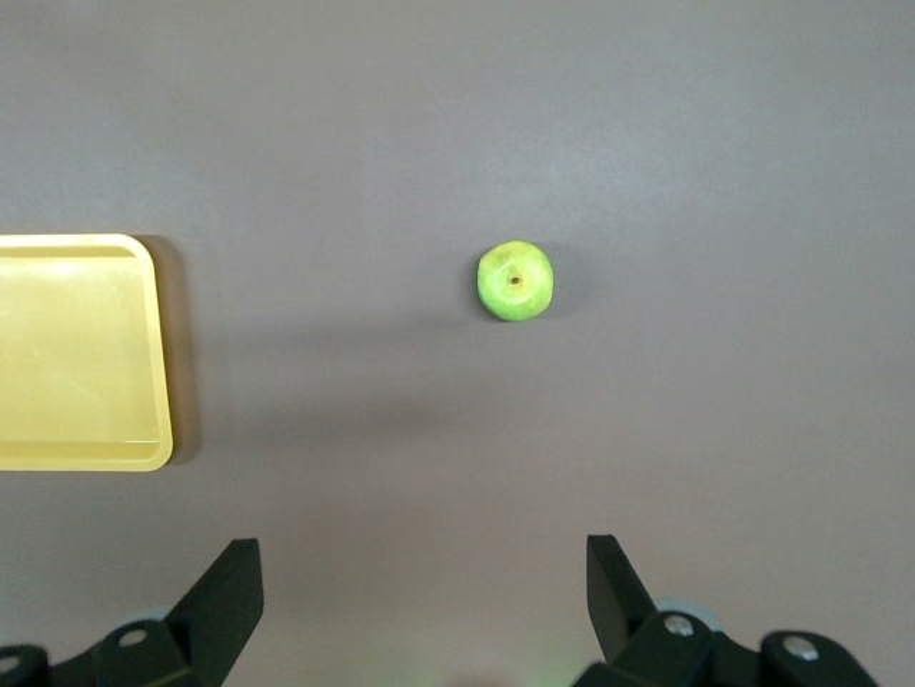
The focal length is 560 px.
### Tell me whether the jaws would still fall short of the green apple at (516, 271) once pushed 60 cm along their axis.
no

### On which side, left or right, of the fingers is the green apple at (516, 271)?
right

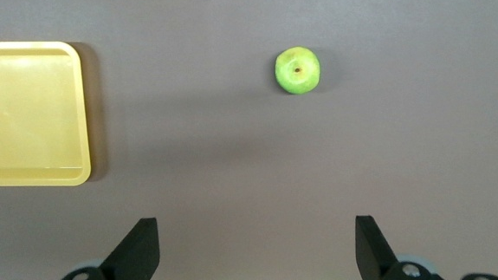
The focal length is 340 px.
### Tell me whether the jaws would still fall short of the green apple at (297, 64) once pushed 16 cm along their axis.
yes

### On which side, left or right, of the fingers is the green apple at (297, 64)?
right

